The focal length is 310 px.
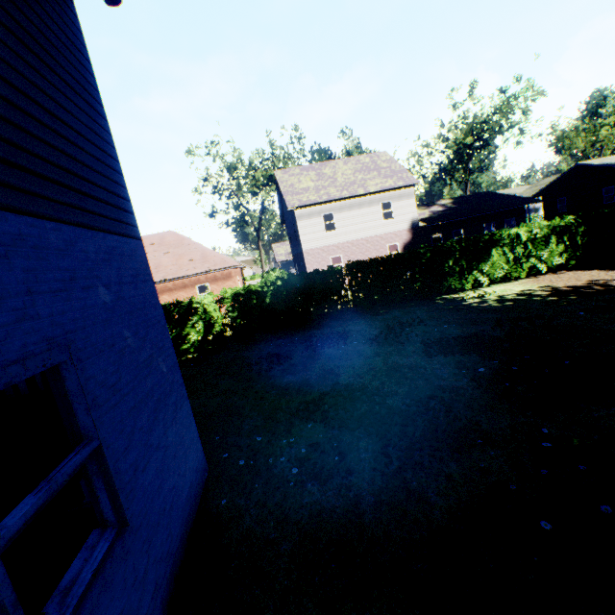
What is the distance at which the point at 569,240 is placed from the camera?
13.2 meters

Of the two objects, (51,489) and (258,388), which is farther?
(258,388)

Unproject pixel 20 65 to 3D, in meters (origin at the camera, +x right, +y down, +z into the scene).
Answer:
(-2.29, -1.93, 2.45)

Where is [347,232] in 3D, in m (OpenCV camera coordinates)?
(3.30, -6.24, 25.42)

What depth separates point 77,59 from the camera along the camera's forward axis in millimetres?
3471

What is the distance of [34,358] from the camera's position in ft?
6.27

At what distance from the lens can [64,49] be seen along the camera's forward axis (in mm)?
3234

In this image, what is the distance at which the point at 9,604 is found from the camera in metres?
1.44

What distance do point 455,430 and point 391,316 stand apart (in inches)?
303

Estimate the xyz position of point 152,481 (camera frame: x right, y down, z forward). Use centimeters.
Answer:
(-151, 170, 300)

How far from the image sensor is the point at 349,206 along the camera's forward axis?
25172mm

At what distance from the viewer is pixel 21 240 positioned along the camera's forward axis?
6.72 feet

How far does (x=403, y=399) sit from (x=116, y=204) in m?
5.29

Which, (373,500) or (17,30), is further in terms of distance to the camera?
(373,500)

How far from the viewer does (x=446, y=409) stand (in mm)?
4840

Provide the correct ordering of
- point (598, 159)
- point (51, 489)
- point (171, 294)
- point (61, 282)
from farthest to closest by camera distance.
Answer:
1. point (598, 159)
2. point (171, 294)
3. point (61, 282)
4. point (51, 489)

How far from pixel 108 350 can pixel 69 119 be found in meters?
2.30

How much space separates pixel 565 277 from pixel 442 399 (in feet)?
35.7

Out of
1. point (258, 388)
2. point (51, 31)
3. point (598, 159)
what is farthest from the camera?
point (598, 159)

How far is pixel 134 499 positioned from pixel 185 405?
70.0 inches

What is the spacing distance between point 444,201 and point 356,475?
107 ft

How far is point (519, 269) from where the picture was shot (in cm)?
1315

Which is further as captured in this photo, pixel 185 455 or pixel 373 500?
pixel 185 455
